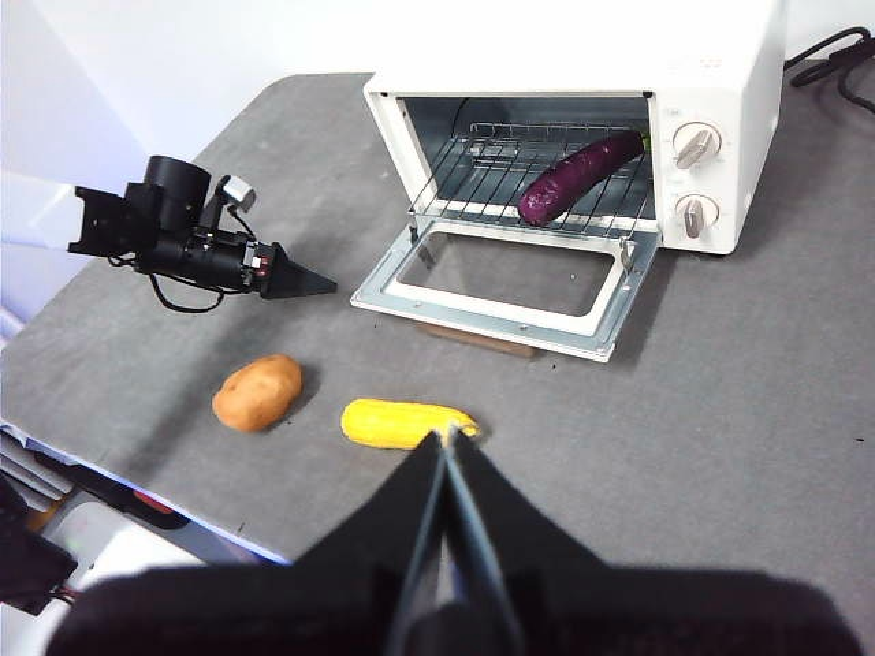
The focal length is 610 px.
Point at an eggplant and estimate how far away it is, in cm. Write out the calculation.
Location: (576, 176)
Opposite edges: (566, 158), (590, 189)
Apparent span = √((590 - 566)² + (189 - 158)²) = 39 px
Real span ≈ 3.8 cm
Depth = focal length × real span / apparent span = 610 × 3.8 / 39 = 59.4 cm
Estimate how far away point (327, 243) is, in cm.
80.8
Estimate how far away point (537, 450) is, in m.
0.537
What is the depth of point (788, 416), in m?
0.492
